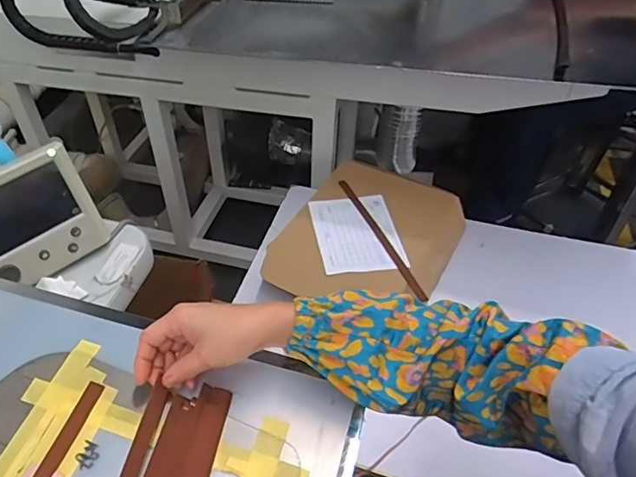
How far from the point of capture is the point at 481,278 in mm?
1055

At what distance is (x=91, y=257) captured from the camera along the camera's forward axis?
732 mm

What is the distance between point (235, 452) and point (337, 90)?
2.742 ft

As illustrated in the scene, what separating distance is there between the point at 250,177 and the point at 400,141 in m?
0.582

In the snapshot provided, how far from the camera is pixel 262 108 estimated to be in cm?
118.8

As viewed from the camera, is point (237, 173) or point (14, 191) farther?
point (237, 173)

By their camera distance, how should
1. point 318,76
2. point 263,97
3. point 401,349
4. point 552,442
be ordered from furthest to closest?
1. point 263,97
2. point 318,76
3. point 401,349
4. point 552,442

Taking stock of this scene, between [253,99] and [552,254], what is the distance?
2.387ft

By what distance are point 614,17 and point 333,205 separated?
77.6 centimetres

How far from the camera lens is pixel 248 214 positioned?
190.7 cm

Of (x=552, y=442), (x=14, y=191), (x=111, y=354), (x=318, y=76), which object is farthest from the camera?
(x=318, y=76)

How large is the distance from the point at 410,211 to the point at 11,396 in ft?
2.834

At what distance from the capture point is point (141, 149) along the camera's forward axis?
191.0cm

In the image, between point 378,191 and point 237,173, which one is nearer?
point 378,191

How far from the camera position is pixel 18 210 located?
0.647 m

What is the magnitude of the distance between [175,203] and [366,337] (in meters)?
1.199

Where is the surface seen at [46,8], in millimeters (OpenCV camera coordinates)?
(-645, -547, 1125)

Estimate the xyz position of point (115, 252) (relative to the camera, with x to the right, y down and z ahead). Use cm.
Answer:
(-32.1, 2.1, 75.1)

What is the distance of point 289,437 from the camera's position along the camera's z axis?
43.1 centimetres

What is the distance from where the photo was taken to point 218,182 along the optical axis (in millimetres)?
1832

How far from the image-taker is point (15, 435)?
41.3 cm

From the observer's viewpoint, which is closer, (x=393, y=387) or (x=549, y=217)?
(x=393, y=387)

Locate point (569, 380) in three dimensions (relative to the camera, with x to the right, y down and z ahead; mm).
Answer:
(168, 97, 362)
